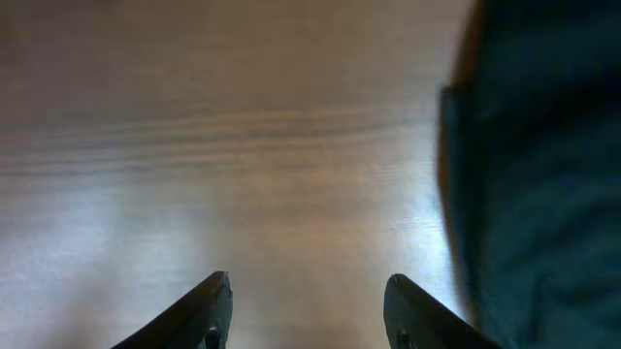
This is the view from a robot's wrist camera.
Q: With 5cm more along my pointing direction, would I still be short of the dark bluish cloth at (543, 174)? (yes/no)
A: Yes
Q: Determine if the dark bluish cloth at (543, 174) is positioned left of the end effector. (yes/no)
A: No
